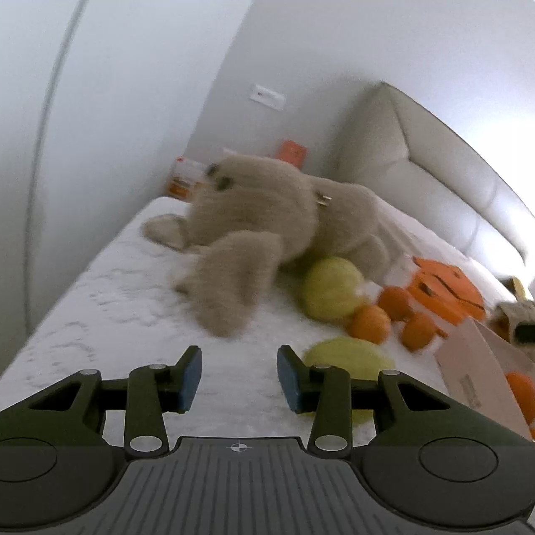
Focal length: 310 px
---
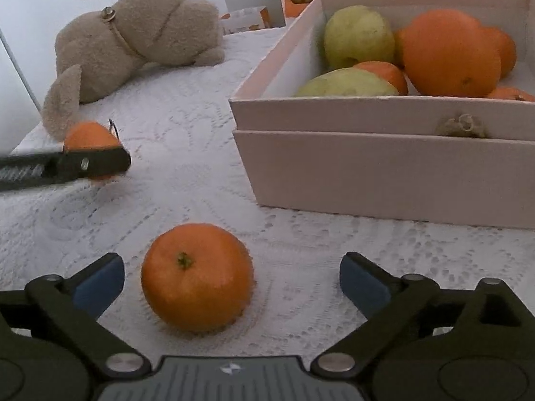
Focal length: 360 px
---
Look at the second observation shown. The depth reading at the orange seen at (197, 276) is 4.9 in.
